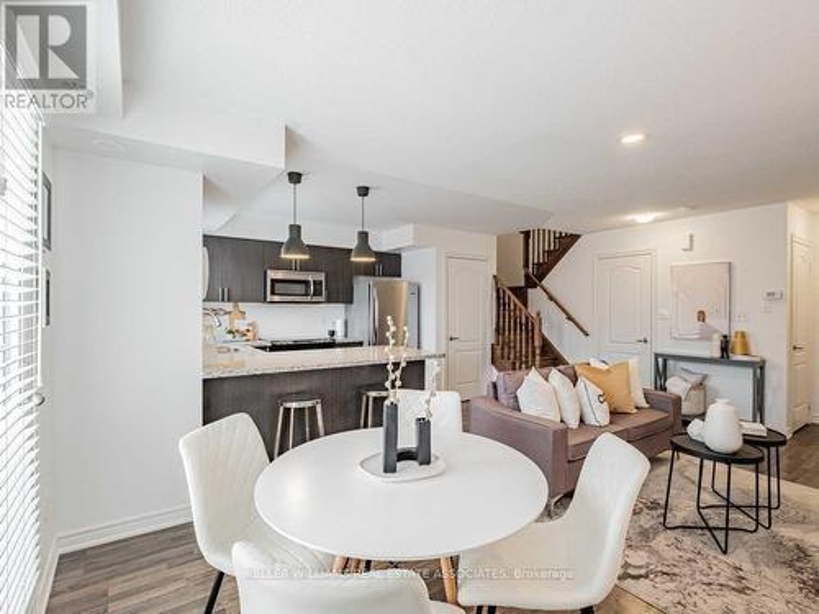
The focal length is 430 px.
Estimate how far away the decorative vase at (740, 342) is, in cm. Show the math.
Opposite edges: (740, 330), (740, 355)
Physical span ≈ 27.8 cm
Apparent span = 355 − 330 = 25 px
Depth = focal length × physical span ÷ apparent span = 430 × 27.8 ÷ 25 = 478.2 cm
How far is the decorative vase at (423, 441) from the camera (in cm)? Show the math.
Opposite edges: (423, 416), (423, 465)
Physical span ≈ 18.7 cm
Apparent span = 465 − 416 = 49 px
Depth = focal length × physical span ÷ apparent span = 430 × 18.7 ÷ 49 = 164.1 cm
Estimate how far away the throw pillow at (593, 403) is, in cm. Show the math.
Opposite edges: (584, 377), (594, 426)
Physical span ≈ 37.5 cm
Apparent span = √((594 − 584)² + (426 − 377)²) = 50 px
Depth = focal length × physical span ÷ apparent span = 430 × 37.5 ÷ 50 = 322.5 cm
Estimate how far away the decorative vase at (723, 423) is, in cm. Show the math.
Opposite edges: (723, 398), (723, 453)
Physical span ≈ 30.4 cm
Apparent span = 453 − 398 = 55 px
Depth = focal length × physical span ÷ apparent span = 430 × 30.4 ÷ 55 = 237.7 cm
